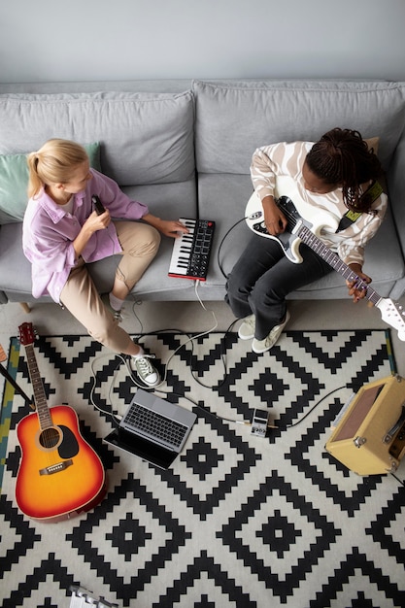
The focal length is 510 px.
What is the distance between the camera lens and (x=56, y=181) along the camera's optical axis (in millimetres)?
1741

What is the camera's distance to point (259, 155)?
2.09 metres

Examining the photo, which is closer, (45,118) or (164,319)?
(45,118)

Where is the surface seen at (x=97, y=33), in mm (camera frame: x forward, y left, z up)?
(2182, 449, 1157)

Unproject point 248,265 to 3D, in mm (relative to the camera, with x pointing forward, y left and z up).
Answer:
(2139, -191, 161)

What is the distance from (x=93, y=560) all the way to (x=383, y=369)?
1.54m

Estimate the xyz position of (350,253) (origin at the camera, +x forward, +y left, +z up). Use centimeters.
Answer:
(200, -58, 20)

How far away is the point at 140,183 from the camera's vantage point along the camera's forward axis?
2.35m

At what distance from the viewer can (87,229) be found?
1940 mm

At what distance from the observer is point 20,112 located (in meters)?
2.08

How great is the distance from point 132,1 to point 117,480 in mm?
2006

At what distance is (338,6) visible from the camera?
82.7 inches

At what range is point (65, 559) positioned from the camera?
211 centimetres

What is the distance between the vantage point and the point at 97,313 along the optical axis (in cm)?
212

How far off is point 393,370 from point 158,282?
46.8 inches

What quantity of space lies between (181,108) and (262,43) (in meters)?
0.51

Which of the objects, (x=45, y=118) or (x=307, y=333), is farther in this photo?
(x=307, y=333)

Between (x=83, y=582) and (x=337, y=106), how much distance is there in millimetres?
2214

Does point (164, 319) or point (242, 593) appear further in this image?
point (164, 319)

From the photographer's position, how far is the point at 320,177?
176cm

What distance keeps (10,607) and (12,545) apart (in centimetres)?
23
